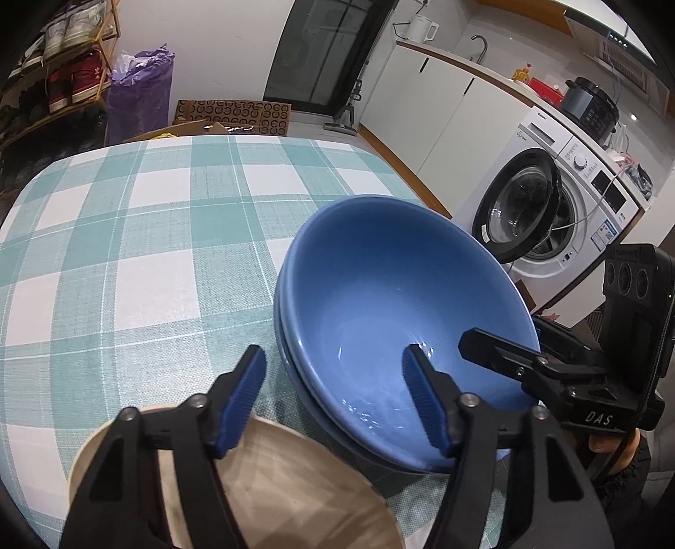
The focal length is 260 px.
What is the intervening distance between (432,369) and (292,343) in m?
0.05

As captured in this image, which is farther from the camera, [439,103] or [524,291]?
[439,103]

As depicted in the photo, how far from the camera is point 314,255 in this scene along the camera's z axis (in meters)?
0.14

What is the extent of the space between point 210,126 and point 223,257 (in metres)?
0.78

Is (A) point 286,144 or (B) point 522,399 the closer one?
(B) point 522,399

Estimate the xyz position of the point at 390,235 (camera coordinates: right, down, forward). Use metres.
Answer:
(0.039, -0.032, 0.181)

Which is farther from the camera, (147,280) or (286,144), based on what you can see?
(286,144)

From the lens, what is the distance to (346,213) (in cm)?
15.2

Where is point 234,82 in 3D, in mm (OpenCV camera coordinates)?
(-403, -794, 757)

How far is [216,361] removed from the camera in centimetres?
16.7

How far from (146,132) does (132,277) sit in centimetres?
71.4

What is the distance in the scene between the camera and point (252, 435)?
121mm

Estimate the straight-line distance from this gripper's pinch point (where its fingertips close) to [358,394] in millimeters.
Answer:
50

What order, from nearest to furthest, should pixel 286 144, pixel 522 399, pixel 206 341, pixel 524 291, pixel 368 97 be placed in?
pixel 522 399
pixel 206 341
pixel 286 144
pixel 524 291
pixel 368 97

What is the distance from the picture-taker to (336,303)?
176mm

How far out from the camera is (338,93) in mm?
1554

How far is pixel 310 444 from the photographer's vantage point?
4.58 inches

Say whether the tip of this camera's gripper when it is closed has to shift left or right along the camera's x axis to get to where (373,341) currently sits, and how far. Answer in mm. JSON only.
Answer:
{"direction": "right", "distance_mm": 28}

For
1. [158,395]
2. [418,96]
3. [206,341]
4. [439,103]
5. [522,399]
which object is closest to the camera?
[522,399]

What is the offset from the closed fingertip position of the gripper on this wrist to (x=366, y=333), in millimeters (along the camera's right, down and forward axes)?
(23, 3, 53)

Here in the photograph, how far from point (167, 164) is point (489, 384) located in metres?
0.43

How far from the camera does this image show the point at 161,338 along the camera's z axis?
0.521 ft

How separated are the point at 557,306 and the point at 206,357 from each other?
1.18 meters

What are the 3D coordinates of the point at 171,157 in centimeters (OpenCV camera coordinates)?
(-23.3, -17.4, 28.4)

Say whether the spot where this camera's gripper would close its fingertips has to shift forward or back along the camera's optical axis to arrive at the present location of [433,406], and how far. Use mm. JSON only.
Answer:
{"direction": "back", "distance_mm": 55}

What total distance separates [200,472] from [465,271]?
0.20 metres

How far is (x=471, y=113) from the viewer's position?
39.29 inches
